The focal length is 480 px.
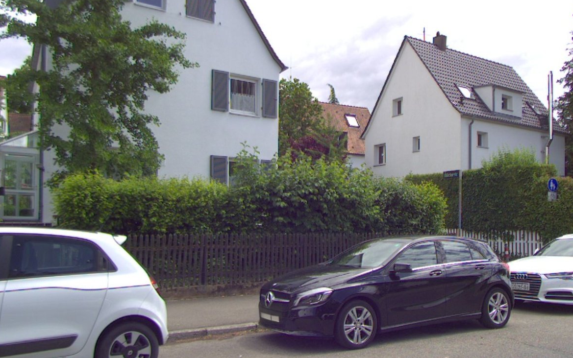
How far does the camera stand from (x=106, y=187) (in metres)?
9.23

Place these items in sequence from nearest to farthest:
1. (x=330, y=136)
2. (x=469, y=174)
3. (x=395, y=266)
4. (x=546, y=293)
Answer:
(x=395, y=266), (x=546, y=293), (x=469, y=174), (x=330, y=136)

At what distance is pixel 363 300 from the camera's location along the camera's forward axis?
6268 mm

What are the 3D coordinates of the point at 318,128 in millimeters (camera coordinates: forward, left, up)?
(33521, -2260, 3356)

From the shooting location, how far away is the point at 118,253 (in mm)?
5142

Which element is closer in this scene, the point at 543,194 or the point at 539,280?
the point at 539,280

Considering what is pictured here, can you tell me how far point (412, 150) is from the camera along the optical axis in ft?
90.3

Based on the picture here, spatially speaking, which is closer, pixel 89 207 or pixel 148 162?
pixel 89 207

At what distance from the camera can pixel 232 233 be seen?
9996 millimetres

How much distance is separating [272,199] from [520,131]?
72.4 ft

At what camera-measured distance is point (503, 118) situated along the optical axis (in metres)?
26.4

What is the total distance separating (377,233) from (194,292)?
493 cm

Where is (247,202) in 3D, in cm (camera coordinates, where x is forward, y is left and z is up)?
(1061, 85, -51)

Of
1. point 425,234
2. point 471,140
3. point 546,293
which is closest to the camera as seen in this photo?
point 546,293

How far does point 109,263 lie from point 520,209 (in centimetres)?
1436

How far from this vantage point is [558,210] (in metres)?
14.8

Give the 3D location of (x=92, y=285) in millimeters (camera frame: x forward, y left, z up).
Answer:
(4821, 1928, -1022)

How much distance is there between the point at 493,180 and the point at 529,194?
1.37 meters

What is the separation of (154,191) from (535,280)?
742cm

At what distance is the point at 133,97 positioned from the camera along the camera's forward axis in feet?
41.1

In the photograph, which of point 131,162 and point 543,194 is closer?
point 131,162

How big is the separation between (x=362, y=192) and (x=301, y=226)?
1771 mm

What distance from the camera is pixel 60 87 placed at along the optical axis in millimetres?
12323
